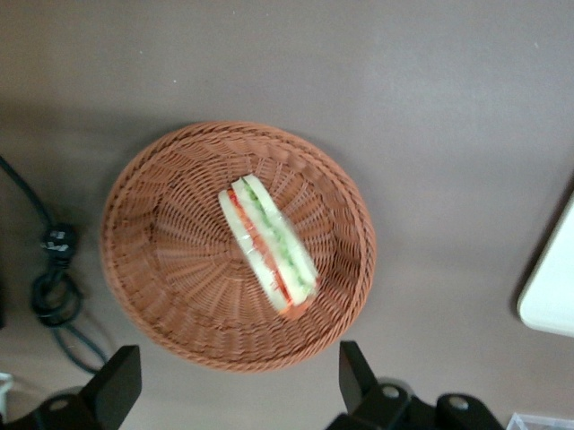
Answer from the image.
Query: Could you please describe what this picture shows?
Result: Seen from above, a wrapped sandwich sits in a woven basket on a grey surface, with a black cable on the left, a white object on the right and dark gripper parts at the bottom.
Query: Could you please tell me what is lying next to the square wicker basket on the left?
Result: The wicker basket is round rather than square, and a dark cable with a plug lies to its left.
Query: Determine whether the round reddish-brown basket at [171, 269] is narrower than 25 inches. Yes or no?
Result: Yes.
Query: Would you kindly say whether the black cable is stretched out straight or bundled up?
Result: Partly bundled up
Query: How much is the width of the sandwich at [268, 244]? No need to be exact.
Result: About 2 inches.
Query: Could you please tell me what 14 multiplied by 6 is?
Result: 14 multiplied by 6 is 84.
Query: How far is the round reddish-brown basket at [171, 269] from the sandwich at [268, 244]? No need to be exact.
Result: About 6 inches.
